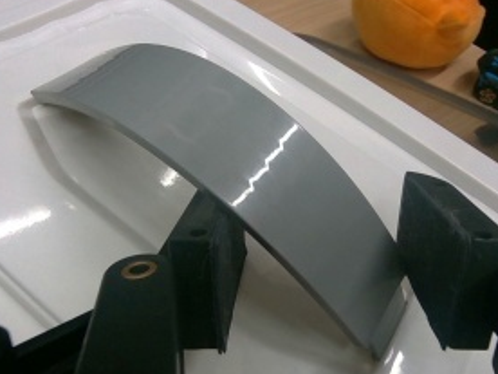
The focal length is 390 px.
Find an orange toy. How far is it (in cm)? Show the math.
Pixel: (417, 9)
Endpoints: (354, 20), (482, 20)
Size in the image = 482 - 354 = 128 px
Actual size ≈ 13.6 cm
Distance from the camera = focal length × actual size / size in the image = 390 × 13.6 / 128 = 41.4 cm
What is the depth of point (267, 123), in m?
0.10
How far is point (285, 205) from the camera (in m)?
0.09
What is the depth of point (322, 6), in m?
0.56
